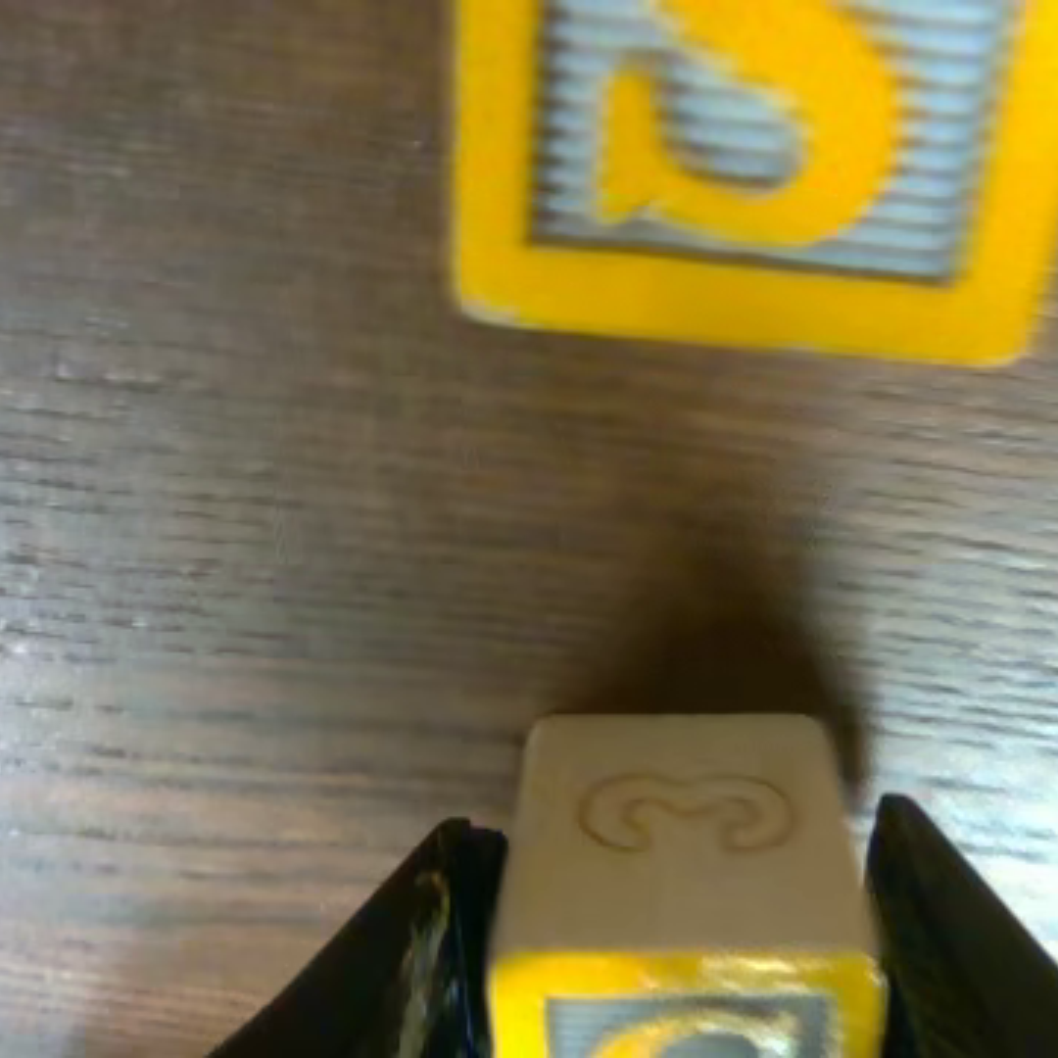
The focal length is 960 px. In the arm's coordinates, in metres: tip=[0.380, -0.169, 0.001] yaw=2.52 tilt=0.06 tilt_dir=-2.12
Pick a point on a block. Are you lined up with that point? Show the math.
Block: pixel (686, 938)
Going straight down, the gripper lands at: (643, 810)
Offset right in the picture ≈ 0.003 m
Offset up in the picture ≈ 0.013 m (measured parallel to the ground, though from here the point appears below the landing spot)
Picture right, in the arm's axes = (cos(yaw), sin(yaw)) = (cos(2.52), sin(2.52)) = (-0.813, 0.582)
Picture up, in the arm's axes = (-sin(yaw), cos(yaw)) = (-0.582, -0.813)
Move = offset right × picture right + offset up × picture up = 0.003 × (-0.813, 0.582) + 0.013 × (-0.582, -0.813) = (-0.010, -0.009) m
Goal = tip + move = (0.380, -0.169) + (-0.010, -0.009) = (0.370, -0.178) m
Distance to move = √((-0.010)² + (-0.009)²) = 0.013 m
Lined up (within 0.02 m)? 0.013 < 0.02, so yes
